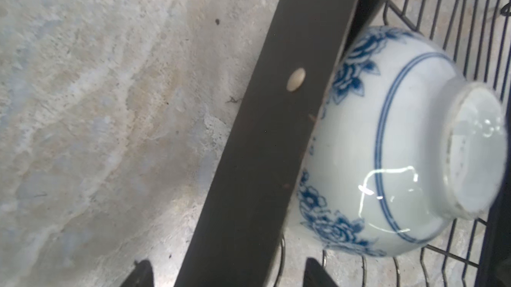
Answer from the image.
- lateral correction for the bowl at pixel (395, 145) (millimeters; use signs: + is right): 59
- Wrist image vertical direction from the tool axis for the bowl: up
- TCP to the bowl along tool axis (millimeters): 15
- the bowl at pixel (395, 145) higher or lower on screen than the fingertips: higher
